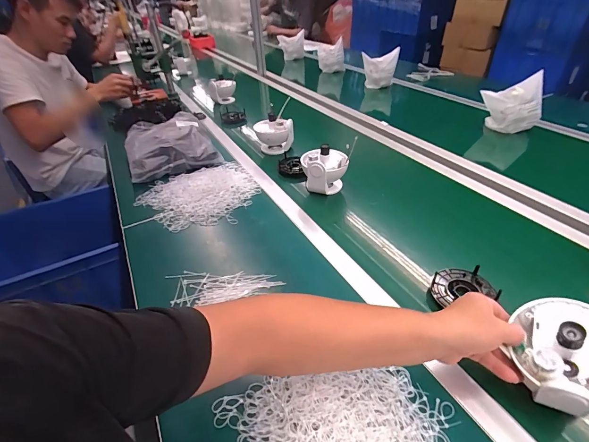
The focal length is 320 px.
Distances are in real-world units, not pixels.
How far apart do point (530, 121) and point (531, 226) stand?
470 mm

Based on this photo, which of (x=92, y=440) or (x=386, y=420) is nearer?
(x=92, y=440)

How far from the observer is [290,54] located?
2.135 meters

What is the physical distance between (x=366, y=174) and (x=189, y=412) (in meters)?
0.643

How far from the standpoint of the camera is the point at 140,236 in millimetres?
728

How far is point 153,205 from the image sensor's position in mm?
814

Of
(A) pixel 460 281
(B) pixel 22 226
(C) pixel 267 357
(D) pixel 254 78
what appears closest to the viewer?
(C) pixel 267 357

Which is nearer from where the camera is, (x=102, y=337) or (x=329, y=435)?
(x=102, y=337)

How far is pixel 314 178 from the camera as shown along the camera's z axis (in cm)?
78.7

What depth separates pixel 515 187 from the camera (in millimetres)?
801

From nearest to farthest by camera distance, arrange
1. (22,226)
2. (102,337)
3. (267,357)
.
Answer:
(102,337), (267,357), (22,226)

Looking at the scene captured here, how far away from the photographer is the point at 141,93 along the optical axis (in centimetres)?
143.4

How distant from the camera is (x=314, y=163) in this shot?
2.506 feet

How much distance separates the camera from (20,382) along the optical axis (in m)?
0.184

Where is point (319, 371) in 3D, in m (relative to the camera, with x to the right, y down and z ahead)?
(0.030, 0.179, 0.383)

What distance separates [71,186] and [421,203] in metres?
1.275

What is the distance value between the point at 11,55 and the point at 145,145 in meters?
0.574

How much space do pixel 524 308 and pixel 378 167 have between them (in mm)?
510

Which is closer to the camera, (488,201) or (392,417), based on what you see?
(392,417)

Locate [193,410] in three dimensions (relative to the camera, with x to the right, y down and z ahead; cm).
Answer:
(-13.2, 24.8, 41.9)

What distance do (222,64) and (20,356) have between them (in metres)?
2.577

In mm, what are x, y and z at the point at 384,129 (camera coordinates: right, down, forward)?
(330, -335, 1176)

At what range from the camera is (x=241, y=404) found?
16.67 inches
